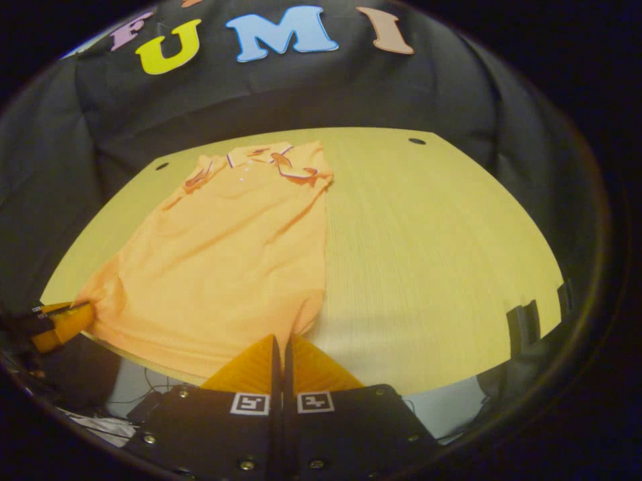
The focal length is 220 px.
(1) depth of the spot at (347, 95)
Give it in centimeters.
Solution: 49.9 centimeters.
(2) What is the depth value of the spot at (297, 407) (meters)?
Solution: The depth is 0.057 meters.
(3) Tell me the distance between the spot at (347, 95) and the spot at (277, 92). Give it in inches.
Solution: Looks like 8.2 inches.
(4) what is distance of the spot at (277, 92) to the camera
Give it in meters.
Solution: The spot at (277, 92) sits about 0.496 meters away.
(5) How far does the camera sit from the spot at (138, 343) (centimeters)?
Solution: I'd estimate 12.9 centimeters.
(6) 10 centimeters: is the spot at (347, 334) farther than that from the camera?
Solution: yes
